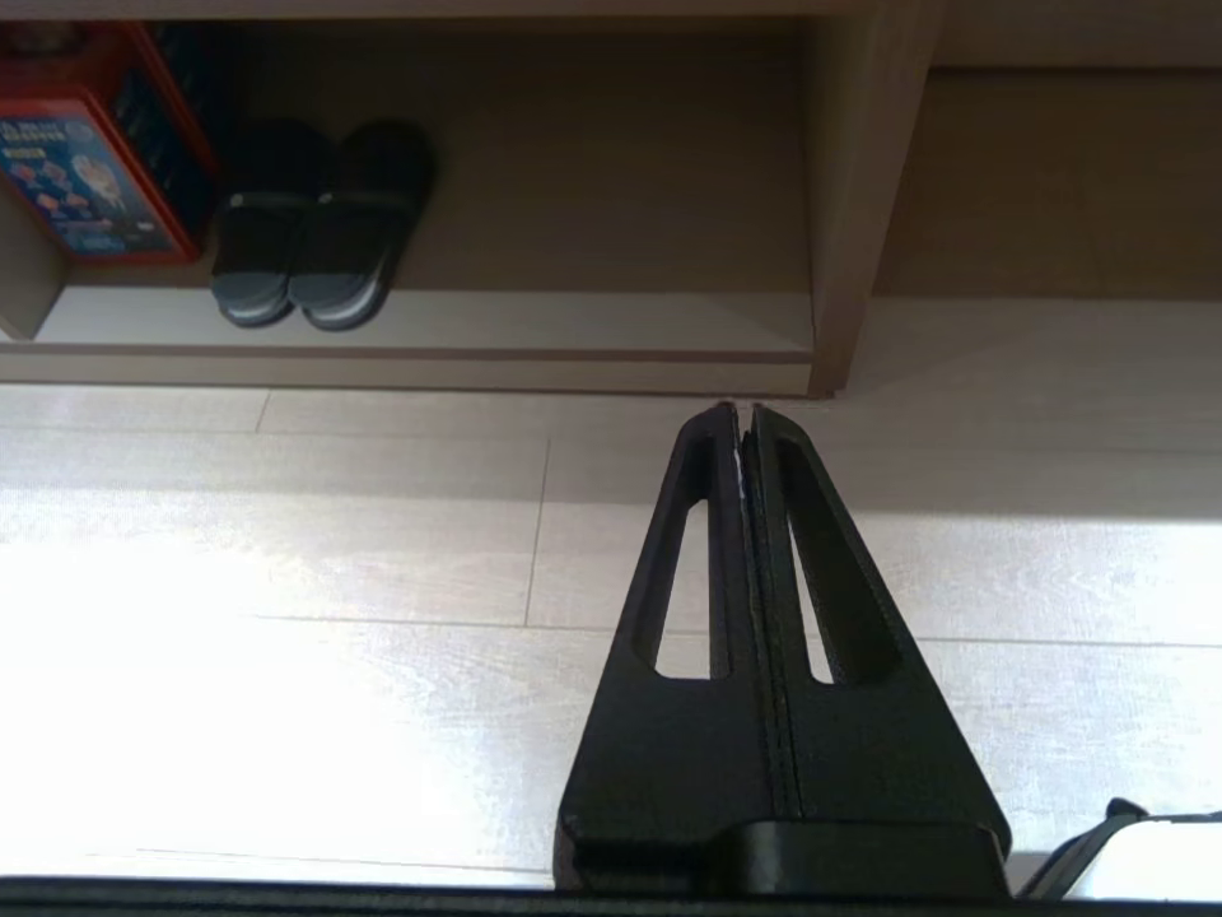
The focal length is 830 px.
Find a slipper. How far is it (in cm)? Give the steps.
Location: (284, 154)
Endpoints: (221, 216), (300, 228)
Size in the image = sqrt((300 - 221)**2 + (228 - 216)**2) = 80 px
True size ~ 8.6 cm
Distance from the camera = focal length * true size / size in the image = 830 * 8.6 / 80 = 89.2 cm
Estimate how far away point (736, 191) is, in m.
0.89
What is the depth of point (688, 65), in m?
0.99
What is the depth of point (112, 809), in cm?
67.0
